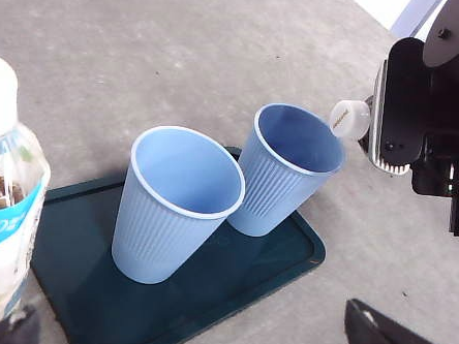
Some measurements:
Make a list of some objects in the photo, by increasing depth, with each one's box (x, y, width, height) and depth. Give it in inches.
light blue cup: [112, 126, 133, 158], 14.6 in
light blue cup: [228, 104, 116, 133], 17.3 in

